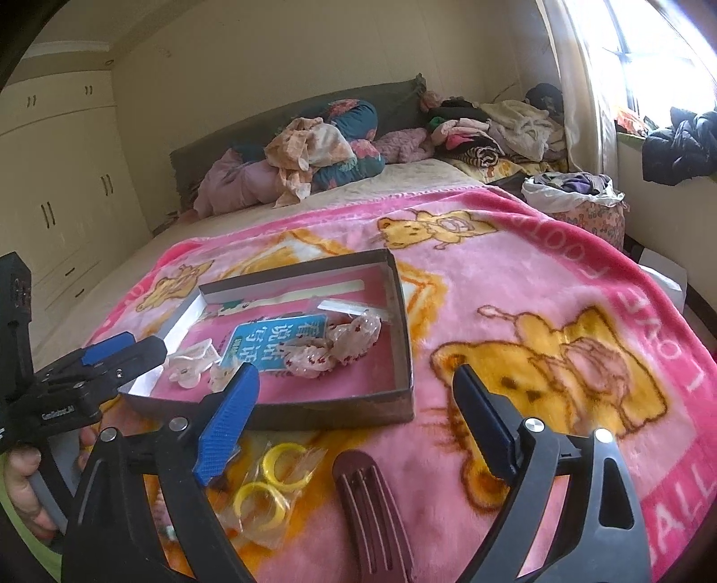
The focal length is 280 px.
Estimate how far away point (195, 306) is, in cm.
37.4
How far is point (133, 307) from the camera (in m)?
0.49
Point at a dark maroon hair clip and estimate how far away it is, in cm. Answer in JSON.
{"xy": [372, 507], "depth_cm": 12.8}
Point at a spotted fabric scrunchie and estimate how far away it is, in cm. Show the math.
Location: (341, 345)
Endpoints: (286, 366), (381, 328)
Apparent span = sqrt((381 - 286)**2 + (366 - 328)**2) = 102 px
True span ~ 7.9 cm
Distance = focal length * true span / apparent span = 280 * 7.9 / 102 = 21.7 cm
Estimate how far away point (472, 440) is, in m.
0.15
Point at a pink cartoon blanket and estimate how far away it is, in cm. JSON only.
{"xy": [538, 314], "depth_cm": 23.4}
